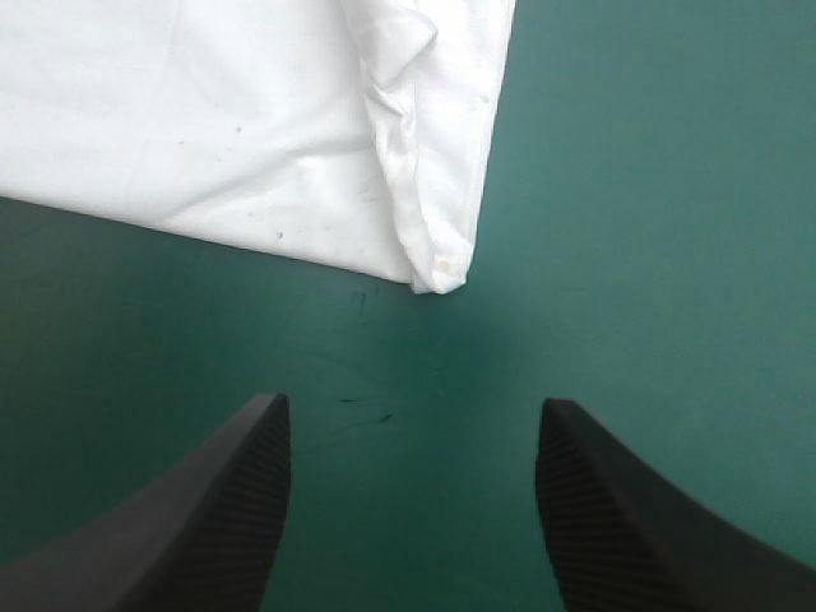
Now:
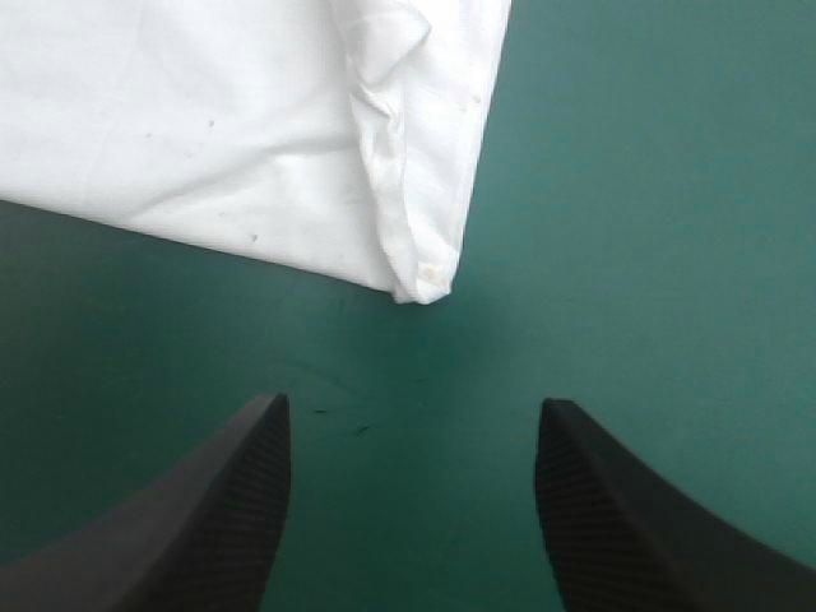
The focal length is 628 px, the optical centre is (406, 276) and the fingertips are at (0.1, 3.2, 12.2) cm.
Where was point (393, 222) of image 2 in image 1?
[409, 215]
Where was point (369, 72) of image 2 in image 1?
[381, 74]
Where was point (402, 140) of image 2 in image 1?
[414, 138]
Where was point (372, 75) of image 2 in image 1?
[385, 77]
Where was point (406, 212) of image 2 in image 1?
[420, 205]
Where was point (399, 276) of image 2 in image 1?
[416, 266]
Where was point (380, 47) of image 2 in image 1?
[391, 51]
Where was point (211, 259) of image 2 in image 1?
[241, 257]
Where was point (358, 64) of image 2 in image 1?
[371, 67]
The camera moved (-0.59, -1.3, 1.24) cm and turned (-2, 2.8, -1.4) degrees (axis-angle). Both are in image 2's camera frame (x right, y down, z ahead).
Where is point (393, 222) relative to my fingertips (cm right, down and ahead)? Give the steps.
Match in image 1: (409, 215)
Lens distortion: small
Without the rotation = (409, 215) rotated by (2, -2.8, 1.4) degrees = (380, 192)
Shift in y = 192 - 222 = -30 px
Pixels from centre = 192 - 276 = -84 px
Depth = (focal length * move down - pixels from centre * move ahead) / shift = (628 * (-1.3) - (-84) * 1.24) / (-30) = (-816.4 - (-104.16)) / (-30) = -712.24 / (-30) = 23.7 cm
Right of the camera = (x - centre x) * depth / focal length = (393 - 406) * 23.7 / 628 = -0.5 cm
Down from the camera = (y - centre y) * depth / focal length = (222 - 276) * 23.7 / 628 = -2.0 cm
Offset = (right, down, depth) - fingertips = (-0.5, -2.0, 23.7) - (0.1, 3.2, 12.2) = (-0.6, -5.2, 11.5) cm
If I closed now, would that point be between the fingertips? no
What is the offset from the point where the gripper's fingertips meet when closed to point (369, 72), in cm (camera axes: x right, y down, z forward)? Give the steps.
Match in image 1: (381, 74)
Lens distortion: small
Without the rotation = (381, 74) rotated by (2, -2.8, 1.4) degrees = (355, 48)
Shift in y = 48 - 72 = -24 px
Pixels from centre = 48 - 276 = -228 px
Depth = (focal length * move down - pixels from centre * move ahead) / shift = (628 * (-1.3) - (-228) * 1.24) / (-24) = (-816.4 - (-282.72)) / (-24) = -533.68 / (-24) = 22.2 cm
Right of the camera = (x - centre x) * depth / focal length = (369 - 406) * 22.2 / 628 = -1.3 cm
Down from the camera = (y - centre y) * depth / focal length = (72 - 276) * 22.2 / 628 = -7.2 cm
Offset = (right, down, depth) - fingertips = (-1.3, -7.2, 22.2) - (0.1, 3.2, 12.2) = (-1.4, -10.4, 10.0) cm
If I closed now, would that point be between the fingertips? no
